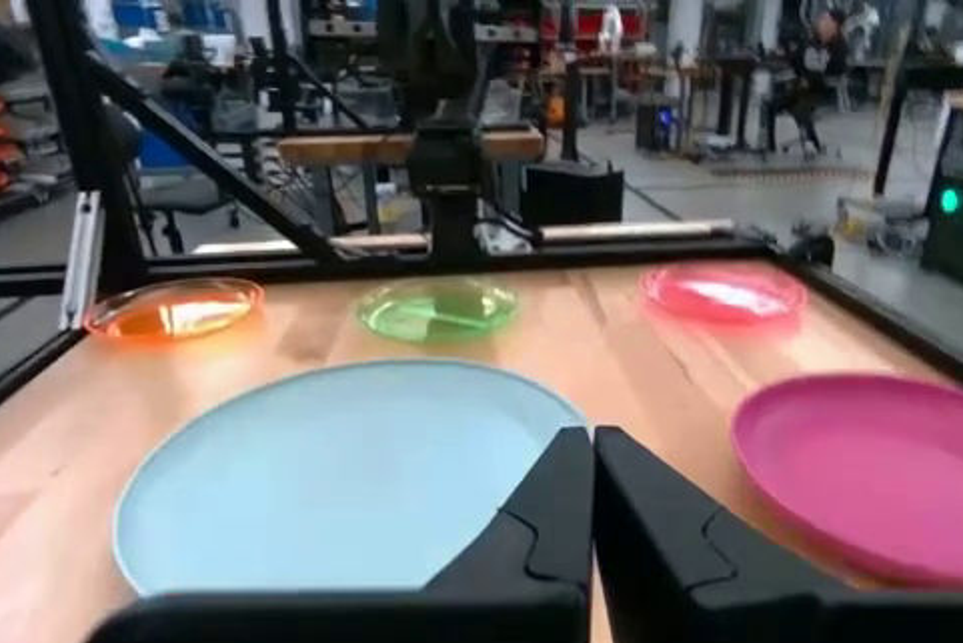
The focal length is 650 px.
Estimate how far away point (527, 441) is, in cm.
39.1
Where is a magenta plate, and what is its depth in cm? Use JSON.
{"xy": [951, 489], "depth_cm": 37.0}
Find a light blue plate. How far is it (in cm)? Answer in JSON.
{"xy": [333, 481], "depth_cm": 36.7}
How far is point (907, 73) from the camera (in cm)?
351.0
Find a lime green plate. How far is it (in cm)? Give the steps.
Position in the image: (427, 309)
Endpoints: (357, 311), (515, 311)
Apparent size = 515 - 357 = 158 px
True size ~ 14.9 cm
Distance = focal length * true size / apparent size = 650 * 14.9 / 158 = 61.3 cm
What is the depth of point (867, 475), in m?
0.383
